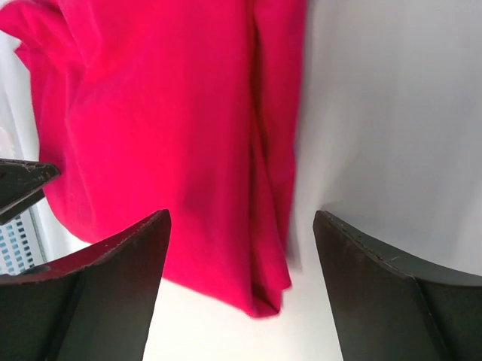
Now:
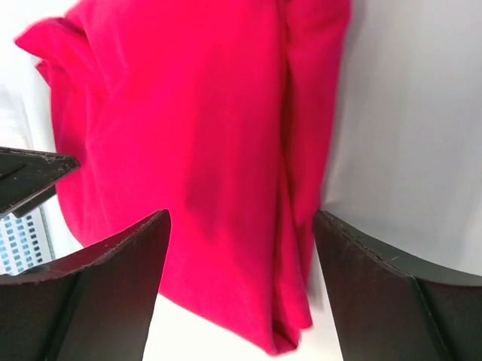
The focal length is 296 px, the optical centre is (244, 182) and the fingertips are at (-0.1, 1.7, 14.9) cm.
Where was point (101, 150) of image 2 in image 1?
[80, 128]
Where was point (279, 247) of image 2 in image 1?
[255, 207]
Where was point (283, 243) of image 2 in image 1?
[259, 203]
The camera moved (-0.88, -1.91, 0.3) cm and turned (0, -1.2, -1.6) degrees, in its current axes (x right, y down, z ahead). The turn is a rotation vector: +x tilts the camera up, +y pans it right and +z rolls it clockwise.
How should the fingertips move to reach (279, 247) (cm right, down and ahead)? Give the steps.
Same point in image 1: (255, 207)
Lens distortion: small
With the camera's turn undone = (255, 207) rotated by (0, 1.2, 1.6) degrees = (261, 207)
Disparity in y = 207 - 247 = -40 px
Pixels from centre = 207 - 182 = 25 px
Depth = (focal length · move down - pixels from centre · move ahead) / disparity = (296 · (-1.91) - 25 · 0.3) / (-40) = (-565.36 - 7.5) / (-40) = -572.86 / (-40) = 14.3 cm
Right of the camera = (x - centre x) · depth / focal length = (279 - 244) · 14.3 / 296 = 1.7 cm
Down from the camera = (y - centre y) · depth / focal length = (247 - 182) · 14.3 / 296 = 3.1 cm
From the fingertips = (right, down, depth) - fingertips = (1.7, 3.1, 14.3) - (-0.1, 1.7, 14.9) = (1.8, 1.4, -0.6) cm
Between the fingers? yes
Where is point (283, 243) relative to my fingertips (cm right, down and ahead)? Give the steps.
Same point in image 1: (259, 203)
Lens distortion: small
With the camera's turn undone = (259, 203) rotated by (0, 1.2, 1.6) degrees = (265, 204)
Disparity in y = 204 - 243 = -39 px
Pixels from centre = 204 - 182 = 22 px
Depth = (focal length · move down - pixels from centre · move ahead) / disparity = (296 · (-1.91) - 22 · 0.3) / (-39) = (-565.36 - 6.6) / (-39) = -571.96 / (-39) = 14.7 cm
Right of the camera = (x - centre x) · depth / focal length = (283 - 244) · 14.7 / 296 = 1.9 cm
Down from the camera = (y - centre y) · depth / focal length = (243 - 182) · 14.7 / 296 = 3.0 cm
From the fingertips = (right, down, depth) - fingertips = (1.9, 3.0, 14.7) - (-0.1, 1.7, 14.9) = (2.0, 1.3, -0.2) cm
Between the fingers? maybe
